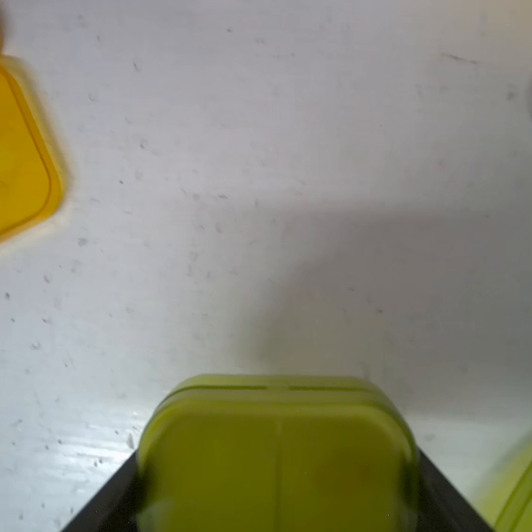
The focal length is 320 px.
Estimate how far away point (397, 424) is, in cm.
7.8
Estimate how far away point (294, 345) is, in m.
0.144
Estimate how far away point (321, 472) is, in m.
0.076
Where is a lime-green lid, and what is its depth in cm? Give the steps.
Pixel: (277, 465)
Edge pixels: (139, 469), (416, 470)
Apparent span = √((416 - 139)² + (470 - 469)²) = 277 px
Physical span ≈ 6.7 cm
Distance from the camera = focal length · physical span / apparent span = 320 · 6.7 / 277 = 7.7 cm
